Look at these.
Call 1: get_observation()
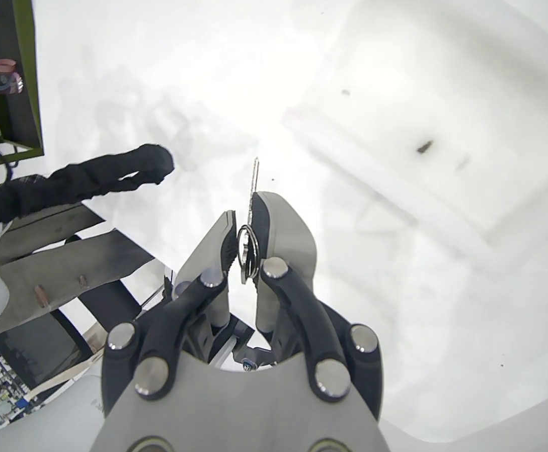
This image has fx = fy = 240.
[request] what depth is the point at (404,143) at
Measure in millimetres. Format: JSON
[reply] {"value_mm": 243}
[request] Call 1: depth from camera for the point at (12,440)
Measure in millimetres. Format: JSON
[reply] {"value_mm": 274}
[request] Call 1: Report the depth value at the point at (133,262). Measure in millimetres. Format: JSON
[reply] {"value_mm": 829}
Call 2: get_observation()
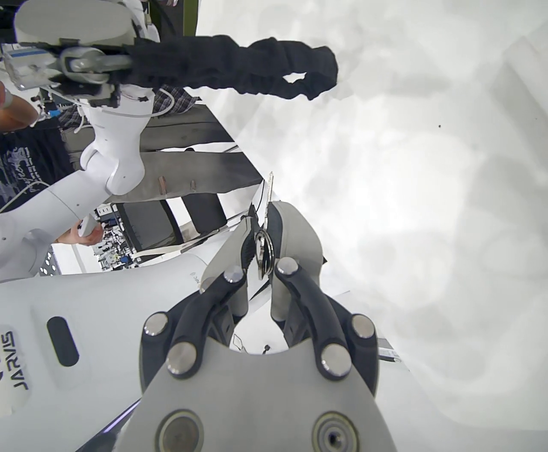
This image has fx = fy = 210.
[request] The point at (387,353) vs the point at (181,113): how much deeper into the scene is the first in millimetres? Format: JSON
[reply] {"value_mm": 330}
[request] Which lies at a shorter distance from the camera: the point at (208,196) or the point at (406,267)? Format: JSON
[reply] {"value": "point at (406,267)"}
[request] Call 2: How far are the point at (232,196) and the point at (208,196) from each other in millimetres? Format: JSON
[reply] {"value_mm": 581}
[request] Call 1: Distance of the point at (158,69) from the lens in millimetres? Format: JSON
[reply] {"value_mm": 309}
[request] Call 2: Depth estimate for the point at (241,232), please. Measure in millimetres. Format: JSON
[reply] {"value_mm": 114}
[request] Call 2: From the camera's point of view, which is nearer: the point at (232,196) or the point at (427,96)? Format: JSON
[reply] {"value": "point at (427,96)"}
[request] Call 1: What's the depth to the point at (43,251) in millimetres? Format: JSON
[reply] {"value_mm": 651}
